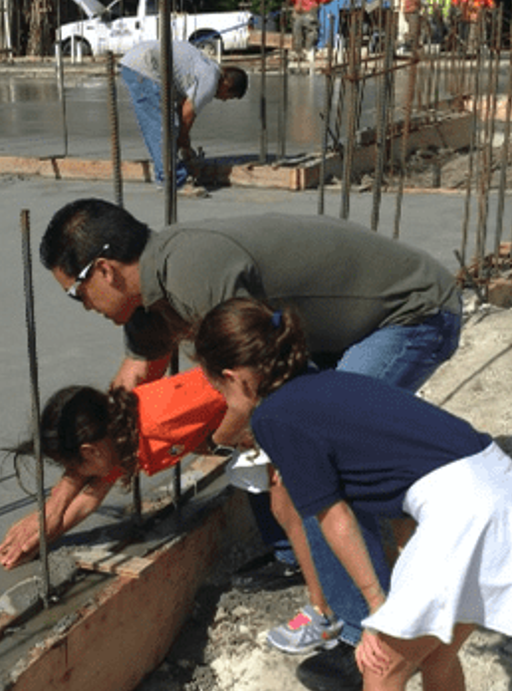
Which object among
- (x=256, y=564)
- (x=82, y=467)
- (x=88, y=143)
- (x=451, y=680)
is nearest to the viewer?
(x=451, y=680)

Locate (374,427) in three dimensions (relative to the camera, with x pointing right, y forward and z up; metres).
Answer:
(0.25, 2.59, -0.17)

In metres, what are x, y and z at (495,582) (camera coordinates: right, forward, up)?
(0.50, 2.56, -0.49)

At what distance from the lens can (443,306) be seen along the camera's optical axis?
3.43 metres

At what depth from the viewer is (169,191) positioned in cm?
369

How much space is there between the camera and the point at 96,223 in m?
3.13

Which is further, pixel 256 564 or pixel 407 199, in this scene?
pixel 407 199

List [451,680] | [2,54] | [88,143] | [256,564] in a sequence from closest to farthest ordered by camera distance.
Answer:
[451,680], [256,564], [88,143], [2,54]

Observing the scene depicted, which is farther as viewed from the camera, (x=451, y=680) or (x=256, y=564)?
(x=256, y=564)

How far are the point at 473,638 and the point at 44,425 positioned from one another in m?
1.43

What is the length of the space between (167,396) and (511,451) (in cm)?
186

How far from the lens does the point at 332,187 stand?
9.03 metres

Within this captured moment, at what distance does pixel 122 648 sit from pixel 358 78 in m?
3.53

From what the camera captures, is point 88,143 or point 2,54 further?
point 2,54

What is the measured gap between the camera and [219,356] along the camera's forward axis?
270 cm

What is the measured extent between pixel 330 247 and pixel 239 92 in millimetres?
4629

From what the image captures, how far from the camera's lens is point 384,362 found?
334 centimetres

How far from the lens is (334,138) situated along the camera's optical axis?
980 cm

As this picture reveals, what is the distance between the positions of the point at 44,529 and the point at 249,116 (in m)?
10.3

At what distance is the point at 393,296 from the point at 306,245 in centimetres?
31

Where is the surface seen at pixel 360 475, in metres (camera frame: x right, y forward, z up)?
(0.22, 2.64, -0.28)

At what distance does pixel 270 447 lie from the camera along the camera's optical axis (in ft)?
8.61

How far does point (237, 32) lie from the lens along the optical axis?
22646 mm
